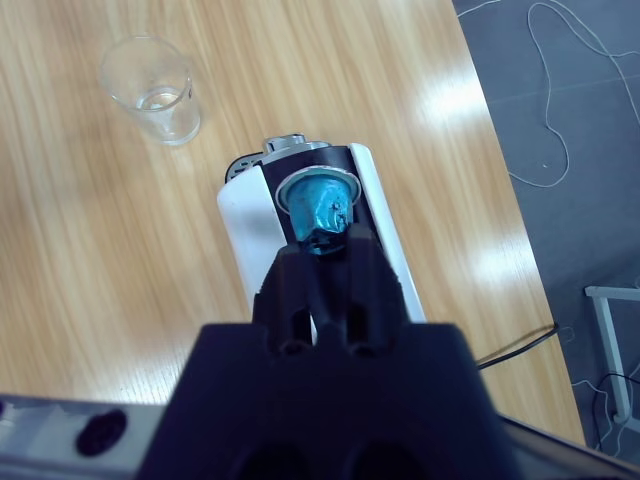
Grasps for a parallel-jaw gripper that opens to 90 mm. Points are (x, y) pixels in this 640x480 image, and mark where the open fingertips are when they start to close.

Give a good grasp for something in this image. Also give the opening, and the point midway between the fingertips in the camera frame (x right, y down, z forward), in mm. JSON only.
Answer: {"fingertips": [[126, 127], [204, 94]], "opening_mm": 81, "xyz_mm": [-158, -140, 288]}

